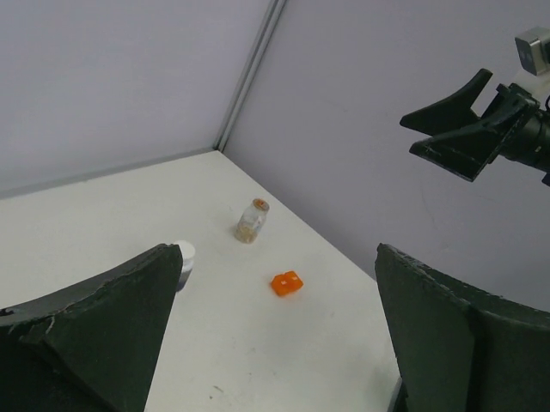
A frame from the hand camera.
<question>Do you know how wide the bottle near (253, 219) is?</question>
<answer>48 millimetres</answer>
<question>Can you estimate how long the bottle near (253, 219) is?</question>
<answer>103 millimetres</answer>
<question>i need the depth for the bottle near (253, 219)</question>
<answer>705 millimetres</answer>
